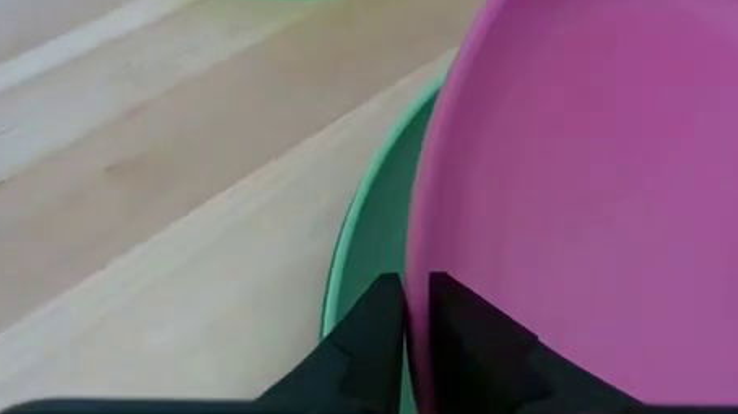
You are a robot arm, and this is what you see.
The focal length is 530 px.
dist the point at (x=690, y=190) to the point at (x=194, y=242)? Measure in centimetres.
About 15.5 cm
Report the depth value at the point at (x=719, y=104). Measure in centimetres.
About 14.6 cm
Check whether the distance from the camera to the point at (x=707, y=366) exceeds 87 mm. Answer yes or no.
Yes
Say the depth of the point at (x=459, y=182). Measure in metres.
About 0.118 m
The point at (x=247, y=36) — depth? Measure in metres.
About 0.220 m
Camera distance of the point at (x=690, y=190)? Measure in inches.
About 5.6 in
